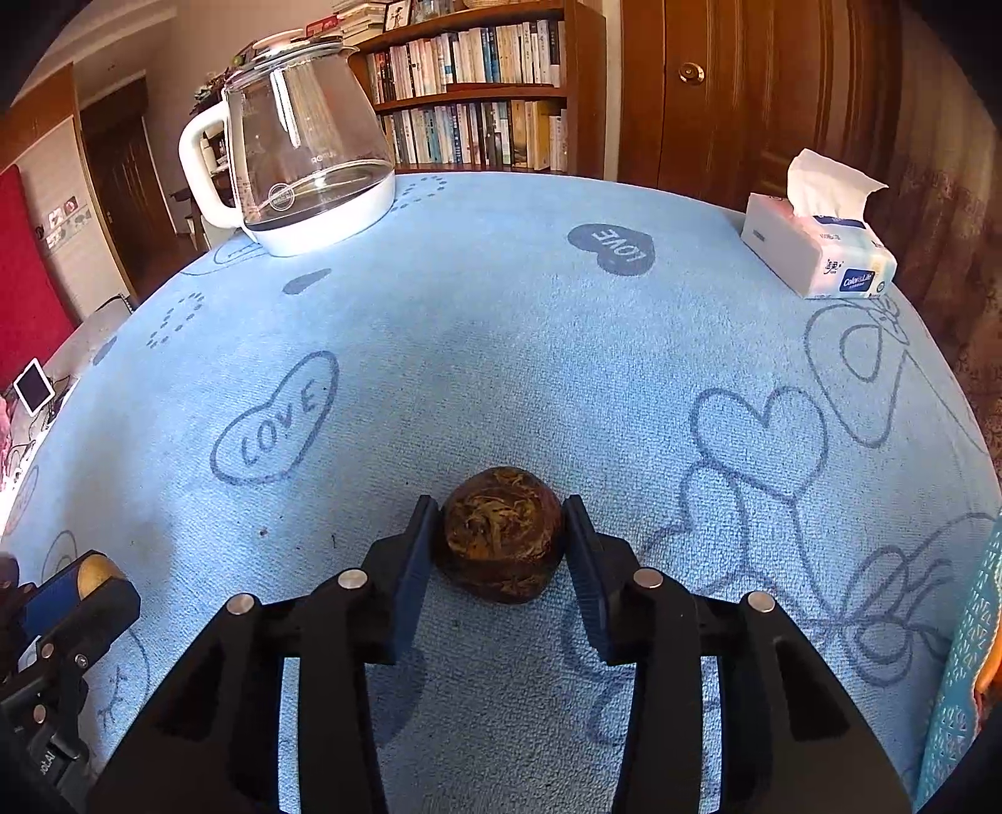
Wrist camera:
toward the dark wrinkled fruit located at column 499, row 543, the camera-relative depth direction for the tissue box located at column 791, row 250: closer
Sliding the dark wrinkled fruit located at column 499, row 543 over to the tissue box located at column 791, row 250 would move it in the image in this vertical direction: up.
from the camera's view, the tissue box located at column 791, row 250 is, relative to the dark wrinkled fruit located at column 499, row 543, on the right.
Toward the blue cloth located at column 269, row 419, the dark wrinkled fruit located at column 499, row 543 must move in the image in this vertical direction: up.
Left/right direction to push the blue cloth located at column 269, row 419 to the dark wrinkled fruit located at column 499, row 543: right.
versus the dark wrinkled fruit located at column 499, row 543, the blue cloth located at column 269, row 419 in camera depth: farther
